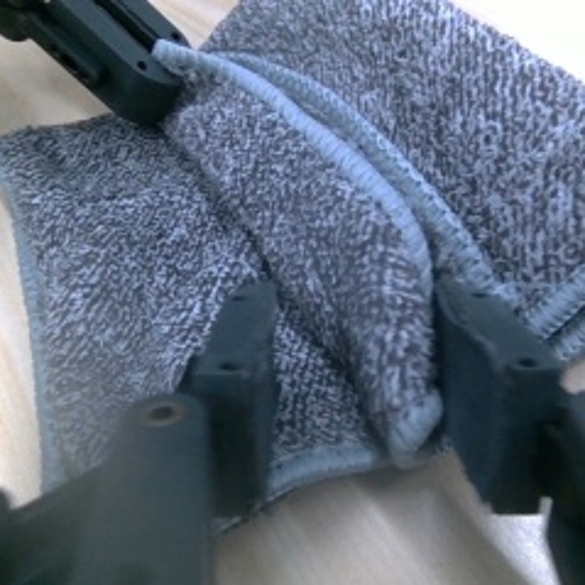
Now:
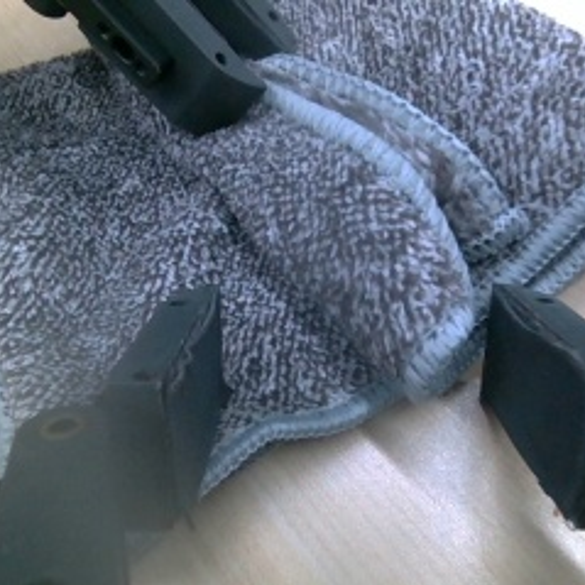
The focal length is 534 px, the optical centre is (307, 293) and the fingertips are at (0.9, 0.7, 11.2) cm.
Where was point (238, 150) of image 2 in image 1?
[275, 200]
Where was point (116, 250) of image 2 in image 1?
[162, 296]
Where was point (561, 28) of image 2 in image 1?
out of view
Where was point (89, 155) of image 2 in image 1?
[142, 206]
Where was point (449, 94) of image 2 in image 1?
[466, 156]
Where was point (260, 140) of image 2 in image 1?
[294, 189]
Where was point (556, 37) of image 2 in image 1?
[577, 103]
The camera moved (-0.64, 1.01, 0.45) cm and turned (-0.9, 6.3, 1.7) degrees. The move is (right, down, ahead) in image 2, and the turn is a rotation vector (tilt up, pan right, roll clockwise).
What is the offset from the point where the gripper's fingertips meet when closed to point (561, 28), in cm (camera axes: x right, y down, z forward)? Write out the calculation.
In image 1: out of view, so can't triangulate
Depth ≈ 9.5 cm
Right of the camera = (x - centre x) · depth / focal length = (561 - 307) · 9.5 / 534 = 4.5 cm
Down from the camera = (y - centre y) · depth / focal length = (28 - 293) · 9.5 / 534 = -4.7 cm
Offset = (right, down, depth) - fingertips = (4.5, -4.7, 9.5) - (0.9, 0.7, 11.2) = (3.6, -5.4, -1.7) cm
Is that point where the fingertips would close? no
